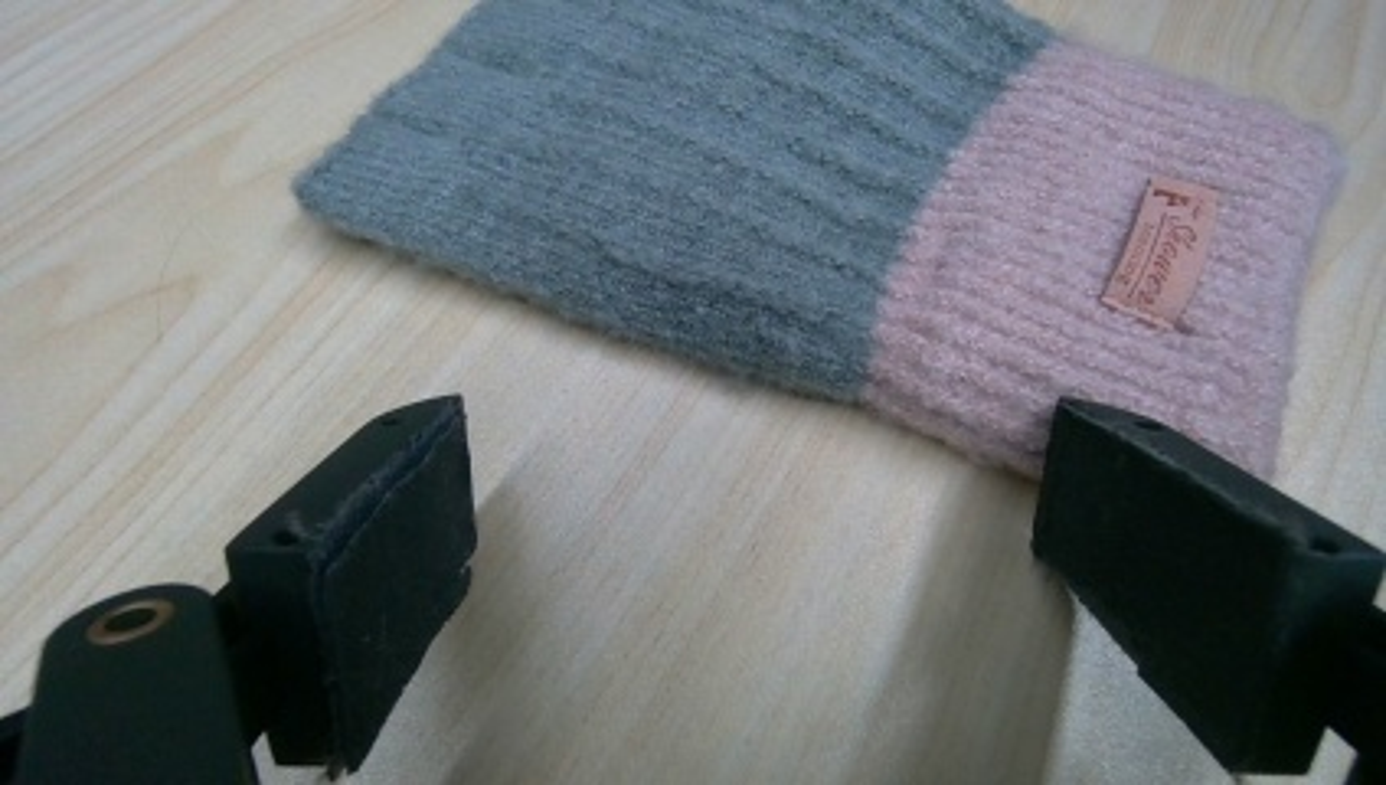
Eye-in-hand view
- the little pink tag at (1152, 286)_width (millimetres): 12
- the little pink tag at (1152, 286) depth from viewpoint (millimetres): 111
